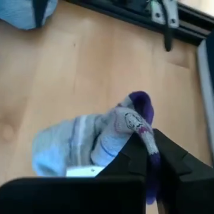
Seen from the camera, of the spot at (x=199, y=142) and the spot at (x=29, y=193) the further one is the spot at (x=199, y=142).
distance from the spot at (x=200, y=34) to the spot at (x=182, y=110) is roughly 6 inches
The spot at (x=99, y=49) is at a depth of 12 inches.
Between the spot at (x=182, y=110) and the spot at (x=200, y=34), the one that lies farther from the camera is the spot at (x=200, y=34).
From the look of it, the spot at (x=3, y=44) is 10 inches from the camera.
The depth of the spot at (x=113, y=75) is 11 inches.
The direct distance between the spot at (x=99, y=49) and the spot at (x=3, y=44) works out to 5 inches.
